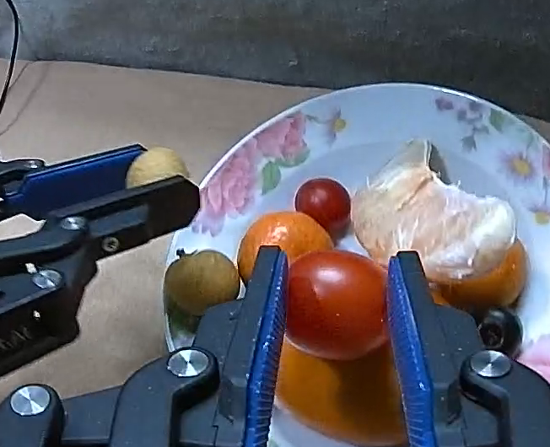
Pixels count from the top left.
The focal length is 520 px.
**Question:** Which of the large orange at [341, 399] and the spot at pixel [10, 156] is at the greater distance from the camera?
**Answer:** the spot at pixel [10, 156]

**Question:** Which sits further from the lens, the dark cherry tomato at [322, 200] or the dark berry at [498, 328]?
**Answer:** the dark cherry tomato

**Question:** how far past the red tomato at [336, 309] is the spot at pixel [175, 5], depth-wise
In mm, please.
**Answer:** approx. 147 mm

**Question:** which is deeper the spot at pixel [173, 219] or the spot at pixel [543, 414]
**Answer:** the spot at pixel [173, 219]

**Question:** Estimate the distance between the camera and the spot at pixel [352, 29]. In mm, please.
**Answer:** approx. 241 mm

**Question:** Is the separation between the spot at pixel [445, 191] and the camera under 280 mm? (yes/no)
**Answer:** yes

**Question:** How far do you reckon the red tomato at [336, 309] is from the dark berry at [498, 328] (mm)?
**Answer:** approx. 76 mm

